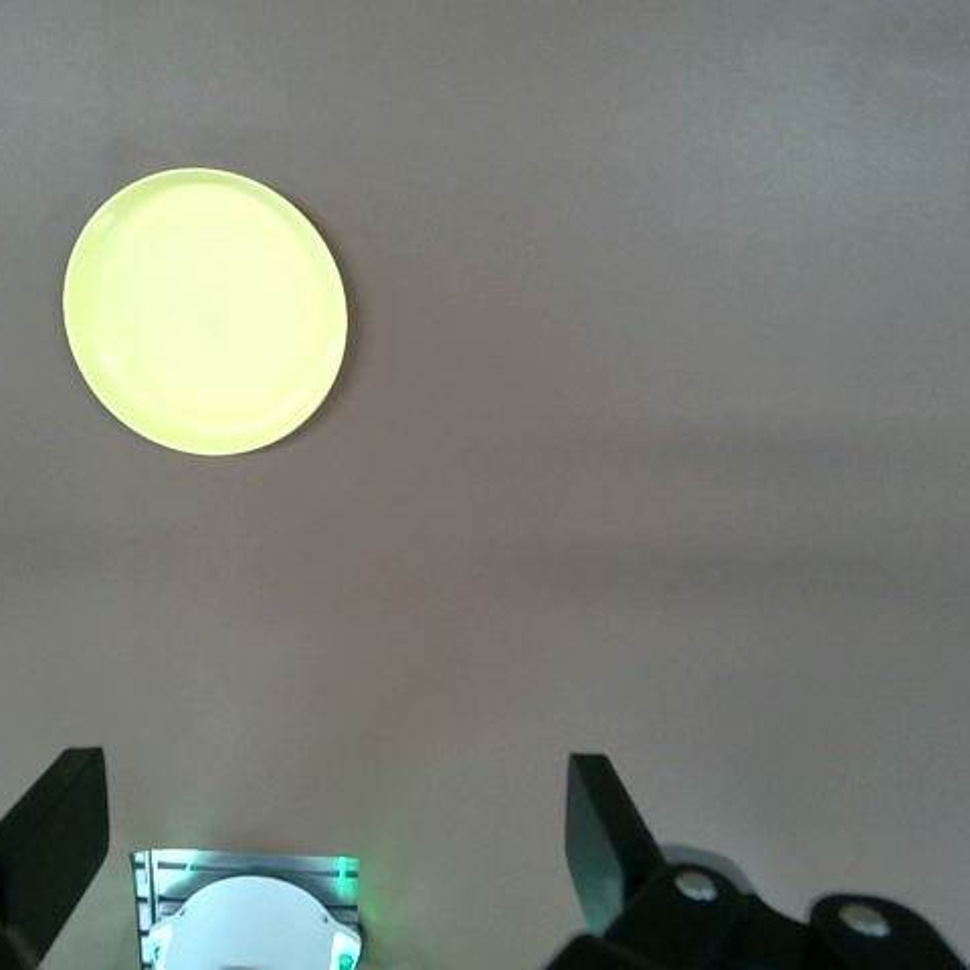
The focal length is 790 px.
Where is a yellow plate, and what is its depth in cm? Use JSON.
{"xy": [205, 308], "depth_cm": 52.5}
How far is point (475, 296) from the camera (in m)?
0.525
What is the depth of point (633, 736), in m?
0.639
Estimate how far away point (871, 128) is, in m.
0.491
